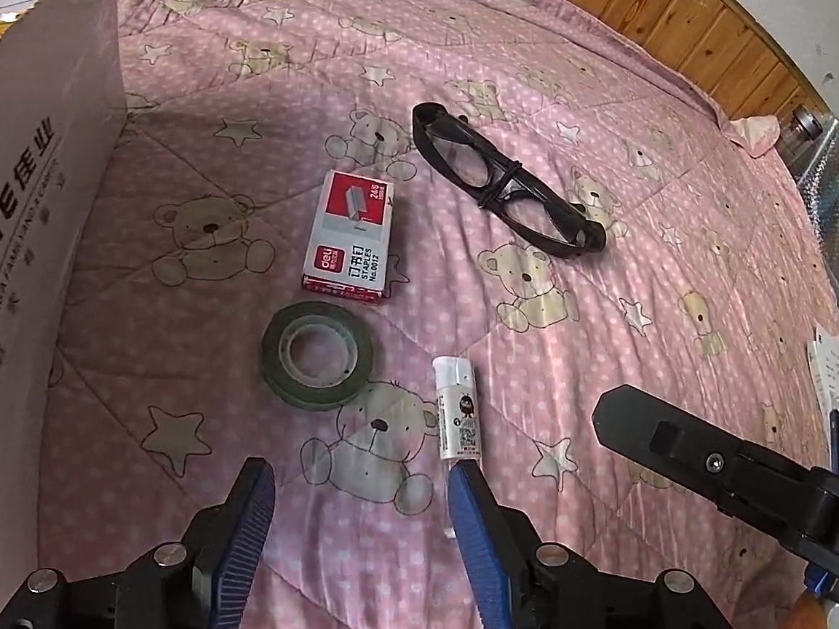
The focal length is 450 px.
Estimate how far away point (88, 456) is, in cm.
15.6
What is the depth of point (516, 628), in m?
0.063
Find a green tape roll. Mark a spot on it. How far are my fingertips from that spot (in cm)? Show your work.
Where the fingertips would meet: at (359, 469), depth ≈ 13.1 cm
Green tape roll: at (305, 390), depth ≈ 18.6 cm
Ahead = object depth - fingertip depth = 18.6 - 13.1 = 5.5 cm
Right of the fingertips ≈ -2.2 cm
Down from the fingertips ≈ -1.9 cm
Distance = √(ahead² + right² + down²) = √(5.5² + (-2.2)² + (-1.9)²) = 6.2 cm
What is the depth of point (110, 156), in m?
0.215
